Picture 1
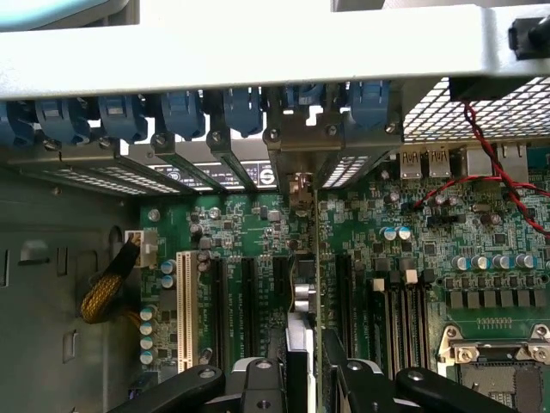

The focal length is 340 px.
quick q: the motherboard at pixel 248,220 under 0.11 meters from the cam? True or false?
False.
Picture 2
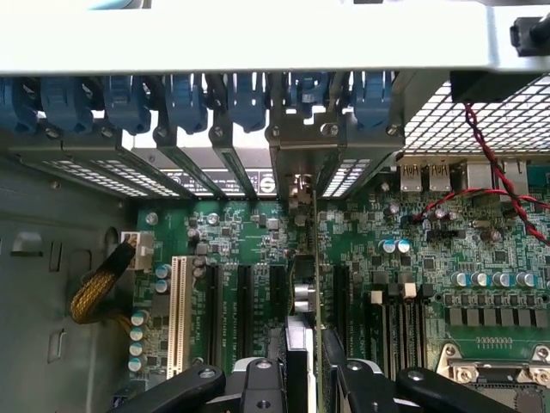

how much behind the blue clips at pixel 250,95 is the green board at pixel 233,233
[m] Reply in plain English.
About 0.118 meters.
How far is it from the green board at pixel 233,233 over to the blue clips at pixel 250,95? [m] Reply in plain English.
I'd say 0.130 meters.
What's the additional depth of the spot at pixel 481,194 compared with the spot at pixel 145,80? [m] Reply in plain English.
Just about 0.090 meters.
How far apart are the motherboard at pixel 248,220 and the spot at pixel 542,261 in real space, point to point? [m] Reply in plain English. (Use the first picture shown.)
It's about 0.194 meters.
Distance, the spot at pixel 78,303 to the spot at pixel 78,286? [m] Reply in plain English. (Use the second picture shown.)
About 0.027 meters apart.
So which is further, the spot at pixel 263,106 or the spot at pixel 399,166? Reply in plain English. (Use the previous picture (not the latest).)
The spot at pixel 399,166 is more distant.
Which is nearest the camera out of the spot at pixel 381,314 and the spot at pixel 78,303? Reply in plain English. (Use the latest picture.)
Closer: the spot at pixel 78,303
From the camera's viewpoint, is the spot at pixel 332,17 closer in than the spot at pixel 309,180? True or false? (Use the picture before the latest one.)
True.
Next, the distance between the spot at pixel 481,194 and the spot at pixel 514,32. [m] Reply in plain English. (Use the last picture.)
I get 0.143 meters.
